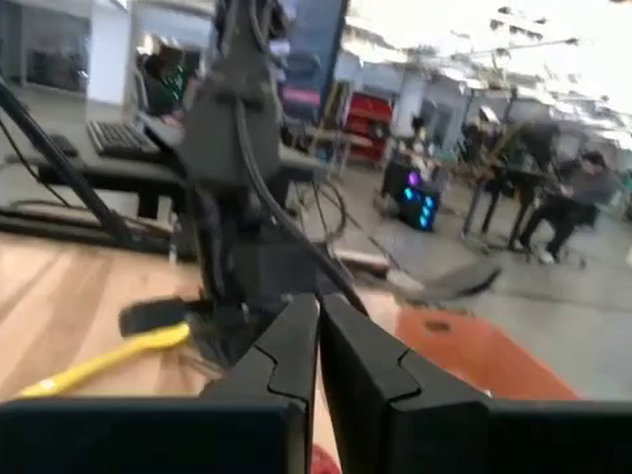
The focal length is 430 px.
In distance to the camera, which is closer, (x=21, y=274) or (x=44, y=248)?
(x=21, y=274)

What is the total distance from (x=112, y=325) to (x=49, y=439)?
0.512 m

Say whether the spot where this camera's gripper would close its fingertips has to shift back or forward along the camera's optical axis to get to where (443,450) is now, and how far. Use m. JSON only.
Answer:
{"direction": "back", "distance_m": 0.064}

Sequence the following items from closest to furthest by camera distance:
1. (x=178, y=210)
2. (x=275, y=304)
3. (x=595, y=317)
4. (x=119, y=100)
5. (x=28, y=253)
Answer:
(x=275, y=304)
(x=28, y=253)
(x=178, y=210)
(x=595, y=317)
(x=119, y=100)

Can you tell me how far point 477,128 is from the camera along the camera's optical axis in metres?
5.294

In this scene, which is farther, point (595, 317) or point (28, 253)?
point (595, 317)

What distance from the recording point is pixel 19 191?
78.0 cm

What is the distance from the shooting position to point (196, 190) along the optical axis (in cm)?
28.9

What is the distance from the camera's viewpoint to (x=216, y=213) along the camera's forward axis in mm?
316

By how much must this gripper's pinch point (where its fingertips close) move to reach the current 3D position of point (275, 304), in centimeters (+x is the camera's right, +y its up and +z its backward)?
(-2.9, -2.9, -19.2)

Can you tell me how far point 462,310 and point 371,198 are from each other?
5.317 metres

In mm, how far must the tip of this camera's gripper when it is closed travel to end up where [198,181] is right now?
174

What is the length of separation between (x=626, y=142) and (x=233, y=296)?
21.876 ft

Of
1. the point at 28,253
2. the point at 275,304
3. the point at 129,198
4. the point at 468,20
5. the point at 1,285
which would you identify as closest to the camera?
the point at 275,304

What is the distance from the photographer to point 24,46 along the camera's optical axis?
4646 mm

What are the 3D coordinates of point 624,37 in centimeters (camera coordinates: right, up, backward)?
(353.6, 229.9, -527.5)

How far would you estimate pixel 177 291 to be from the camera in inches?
23.90

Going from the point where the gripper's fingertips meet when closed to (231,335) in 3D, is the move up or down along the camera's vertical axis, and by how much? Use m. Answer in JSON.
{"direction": "down", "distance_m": 0.051}

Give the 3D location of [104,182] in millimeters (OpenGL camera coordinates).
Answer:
(-475, 123, -928)

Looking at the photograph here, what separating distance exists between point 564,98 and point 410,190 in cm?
218.1

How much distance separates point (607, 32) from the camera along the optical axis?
5.263 meters

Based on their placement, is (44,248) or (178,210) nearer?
(44,248)

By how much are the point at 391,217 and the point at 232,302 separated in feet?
17.229

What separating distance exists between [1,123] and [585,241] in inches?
275.44

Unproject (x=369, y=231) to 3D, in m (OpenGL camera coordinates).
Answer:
(0.558, 0.064, -4.667)

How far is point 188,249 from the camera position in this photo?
0.717 metres

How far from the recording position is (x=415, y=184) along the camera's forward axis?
17.399 feet
